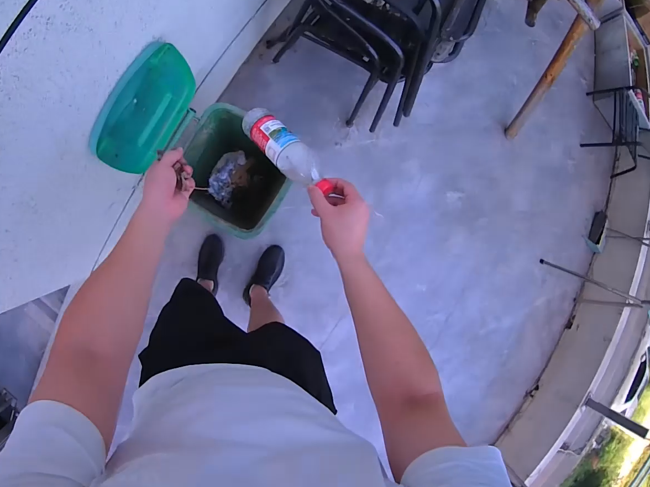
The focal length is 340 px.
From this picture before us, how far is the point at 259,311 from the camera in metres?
1.22

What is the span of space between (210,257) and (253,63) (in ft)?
2.96

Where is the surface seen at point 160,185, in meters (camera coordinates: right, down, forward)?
(-0.247, -0.087, 0.465)

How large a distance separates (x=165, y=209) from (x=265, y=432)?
350 millimetres

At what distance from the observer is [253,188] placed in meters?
1.25

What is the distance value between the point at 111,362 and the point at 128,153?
2.132 ft

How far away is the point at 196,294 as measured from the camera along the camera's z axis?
883 millimetres

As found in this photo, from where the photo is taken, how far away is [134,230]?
1.401 ft

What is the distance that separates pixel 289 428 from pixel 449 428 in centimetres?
19.8

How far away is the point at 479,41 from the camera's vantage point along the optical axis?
1645mm

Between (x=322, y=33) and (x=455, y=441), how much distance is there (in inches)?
45.86

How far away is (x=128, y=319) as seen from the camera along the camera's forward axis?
0.36m

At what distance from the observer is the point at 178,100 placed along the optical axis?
2.741 ft

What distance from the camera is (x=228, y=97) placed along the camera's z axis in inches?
54.76

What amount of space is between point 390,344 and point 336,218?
20.5cm

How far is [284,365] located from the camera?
2.210 ft

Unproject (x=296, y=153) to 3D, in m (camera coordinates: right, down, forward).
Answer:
(-0.050, -0.162, 0.600)

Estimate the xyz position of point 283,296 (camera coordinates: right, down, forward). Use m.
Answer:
(-0.177, 0.237, 1.482)
